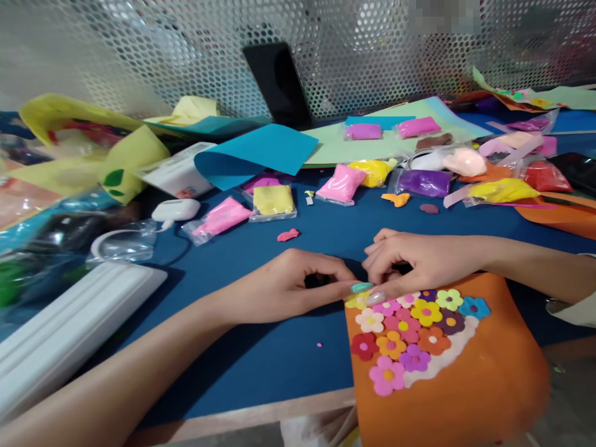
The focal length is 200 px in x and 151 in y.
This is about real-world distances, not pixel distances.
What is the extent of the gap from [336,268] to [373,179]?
7.14 inches

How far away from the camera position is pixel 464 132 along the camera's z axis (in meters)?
0.265

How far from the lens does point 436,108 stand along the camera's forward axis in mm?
343

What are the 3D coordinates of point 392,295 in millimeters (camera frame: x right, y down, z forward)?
(74, 78, 145)

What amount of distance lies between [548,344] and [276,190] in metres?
0.355

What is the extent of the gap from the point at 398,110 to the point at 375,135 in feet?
0.450

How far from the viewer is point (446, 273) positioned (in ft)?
0.387

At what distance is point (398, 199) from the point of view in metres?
0.234

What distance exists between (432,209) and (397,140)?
0.670 ft

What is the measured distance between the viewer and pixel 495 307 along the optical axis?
127mm

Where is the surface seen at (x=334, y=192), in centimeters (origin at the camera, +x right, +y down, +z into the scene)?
(4.9, -5.6, 26.5)

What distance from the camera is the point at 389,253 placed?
0.151 m

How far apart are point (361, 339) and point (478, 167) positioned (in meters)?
0.291

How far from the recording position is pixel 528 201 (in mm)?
178

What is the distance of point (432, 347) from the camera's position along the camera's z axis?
13.2 centimetres

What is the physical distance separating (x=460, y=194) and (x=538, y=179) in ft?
0.341

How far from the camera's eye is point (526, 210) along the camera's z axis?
17.1 cm

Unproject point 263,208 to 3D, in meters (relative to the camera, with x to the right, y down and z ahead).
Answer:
(-0.042, -0.027, 0.292)
